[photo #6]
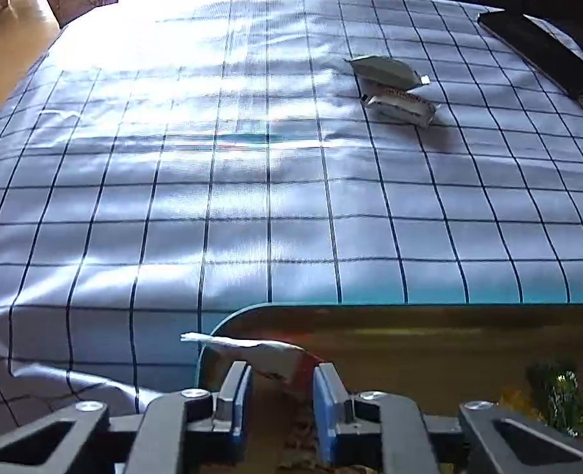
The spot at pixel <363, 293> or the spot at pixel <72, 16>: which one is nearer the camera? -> The spot at pixel <363, 293>
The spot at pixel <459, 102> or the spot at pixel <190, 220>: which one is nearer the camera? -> The spot at pixel <190, 220>
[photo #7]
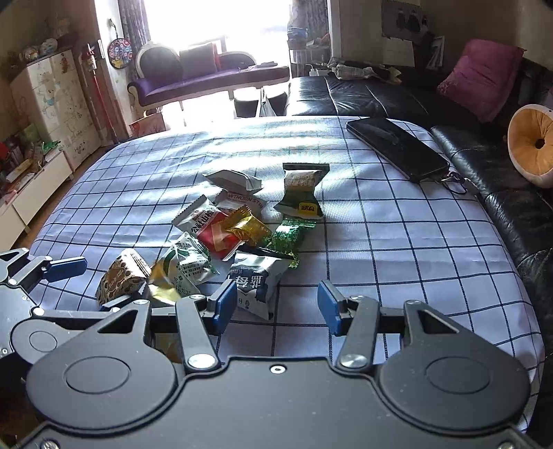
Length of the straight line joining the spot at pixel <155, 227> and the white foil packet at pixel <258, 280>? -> 15.9 cm
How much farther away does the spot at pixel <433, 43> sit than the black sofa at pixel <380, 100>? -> 31.6 cm
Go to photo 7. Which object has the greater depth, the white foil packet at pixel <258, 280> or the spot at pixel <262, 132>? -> The spot at pixel <262, 132>
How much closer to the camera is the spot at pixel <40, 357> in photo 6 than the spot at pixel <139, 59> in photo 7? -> 181.4 cm
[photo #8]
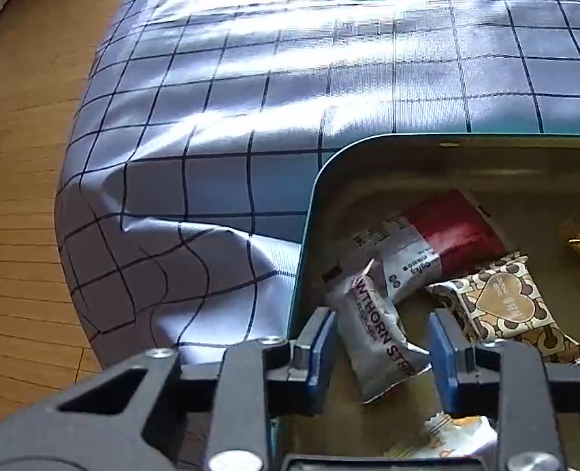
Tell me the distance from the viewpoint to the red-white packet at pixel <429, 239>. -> 23.1 cm
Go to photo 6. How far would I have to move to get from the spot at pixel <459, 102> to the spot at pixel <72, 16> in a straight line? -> 82.1 cm
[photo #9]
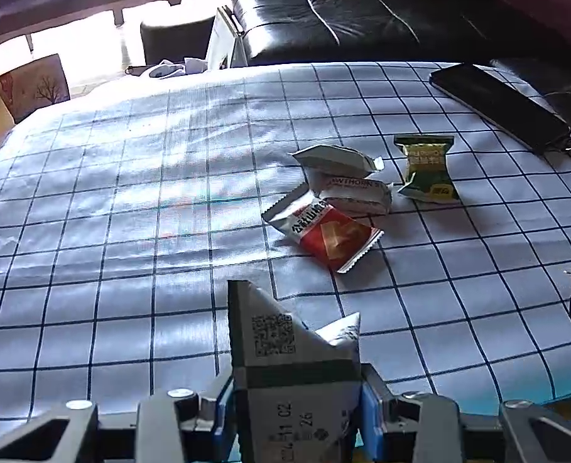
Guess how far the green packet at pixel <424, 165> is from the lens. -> 37.4 cm
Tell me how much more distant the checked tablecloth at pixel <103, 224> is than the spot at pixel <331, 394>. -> 23.9 cm
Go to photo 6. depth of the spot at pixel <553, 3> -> 126.0 cm
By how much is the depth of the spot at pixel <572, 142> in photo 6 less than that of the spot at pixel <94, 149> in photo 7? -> 180.2 cm
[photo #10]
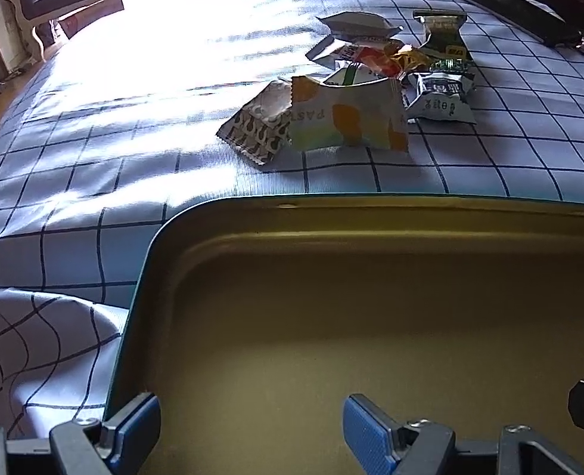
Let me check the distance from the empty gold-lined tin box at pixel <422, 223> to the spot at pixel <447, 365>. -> 8.2 cm
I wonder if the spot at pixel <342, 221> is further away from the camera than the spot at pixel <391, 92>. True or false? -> False
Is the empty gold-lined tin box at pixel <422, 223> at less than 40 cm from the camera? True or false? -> True
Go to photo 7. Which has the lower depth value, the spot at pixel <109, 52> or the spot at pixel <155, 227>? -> The spot at pixel <155, 227>
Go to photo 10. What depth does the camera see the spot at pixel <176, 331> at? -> 20.6 cm
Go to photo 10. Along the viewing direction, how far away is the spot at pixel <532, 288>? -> 21.9 cm
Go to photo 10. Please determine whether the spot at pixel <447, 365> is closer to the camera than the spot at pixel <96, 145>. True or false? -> True
